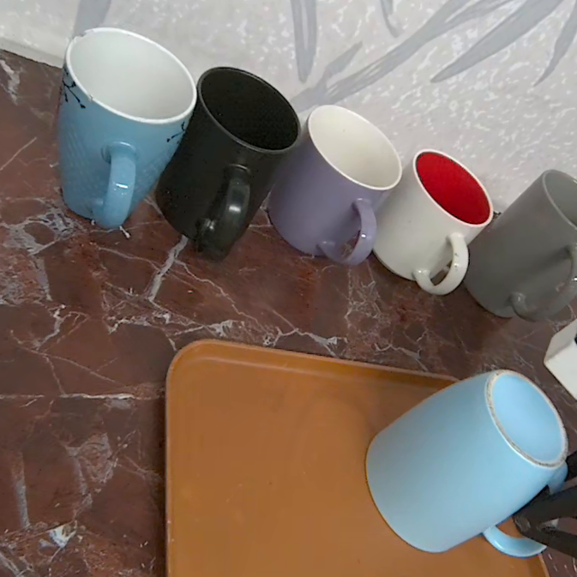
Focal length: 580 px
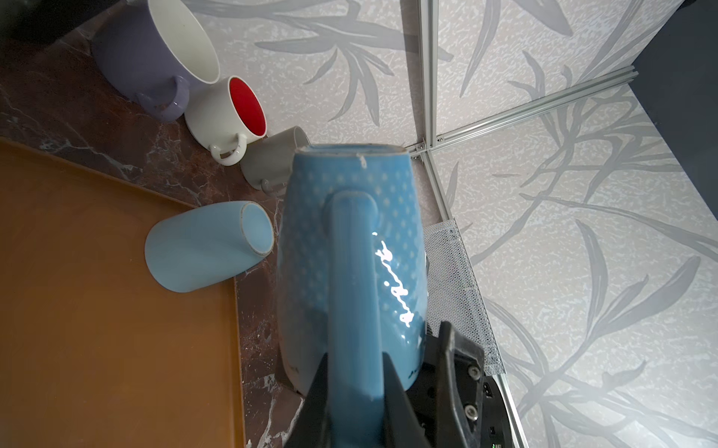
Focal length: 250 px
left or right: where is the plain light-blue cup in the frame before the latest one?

right

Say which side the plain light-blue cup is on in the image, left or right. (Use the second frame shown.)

left

